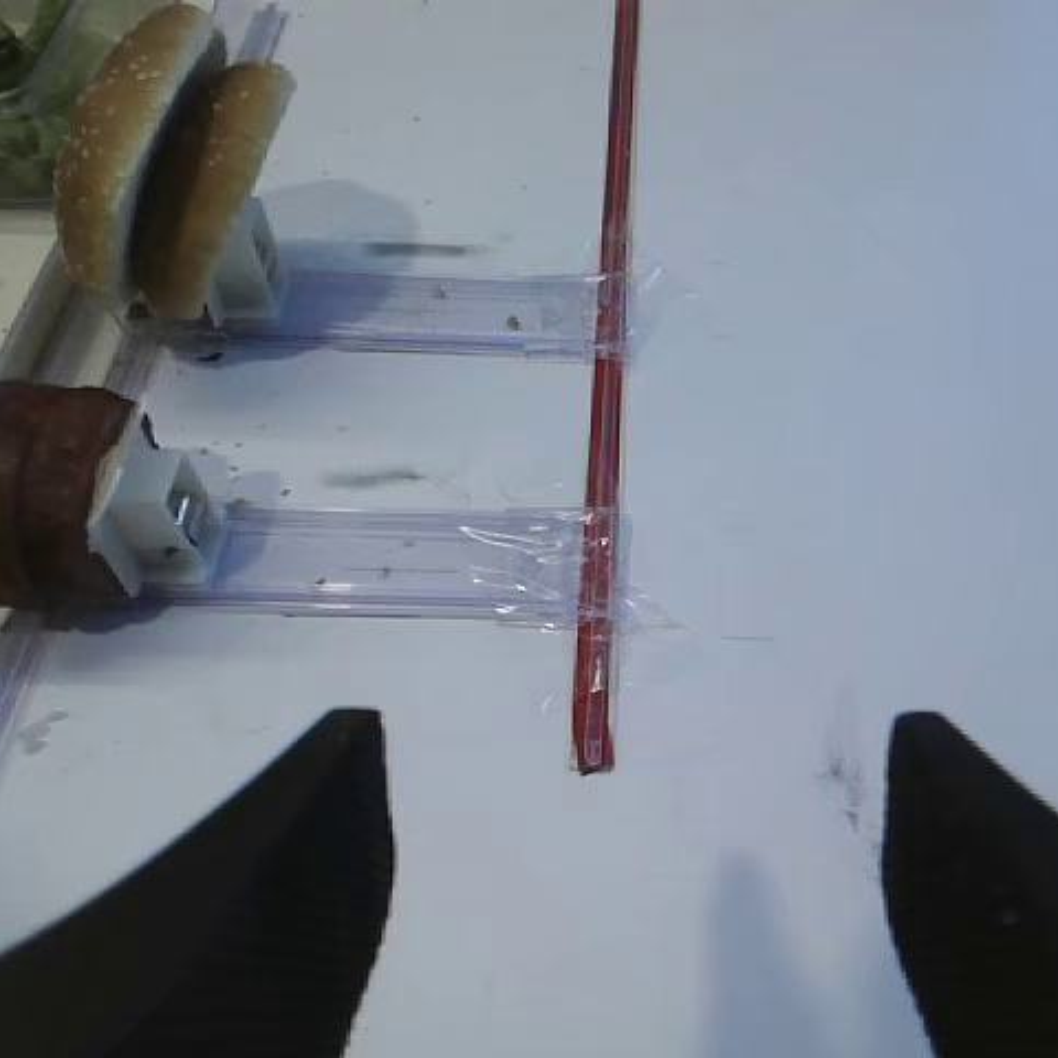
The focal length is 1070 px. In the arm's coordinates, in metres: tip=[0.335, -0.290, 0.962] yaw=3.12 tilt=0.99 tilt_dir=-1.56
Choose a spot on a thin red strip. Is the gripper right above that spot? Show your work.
Thin red strip: pixel (607, 441)
Going straight down, the gripper lands at: (665, 1039)
Error right in the picture ≈ -0.018 m
Error up in the picture ≈ 0.183 m
Picture right, in the arm's axes = (cos(yaw), sin(yaw)) = (cos(3.12), sin(3.12)) = (-1.000, 0.022)
Picture up, in the arm's axes = (-sin(yaw), cos(yaw)) = (-0.022, -1.000)
Move = error right × picture right + error up × picture up = -0.018 × (-1.000, 0.022) + 0.183 × (-0.022, -1.000) = (0.014, -0.183) m
New position = tip + move = (0.335, -0.290) + (0.014, -0.183) = (0.349, -0.473) m
Distance to move = √(0.014² + (-0.183)²) = 0.184 m
Lined up (within 0.02 m)? 0.184 ≥ 0.02, so no
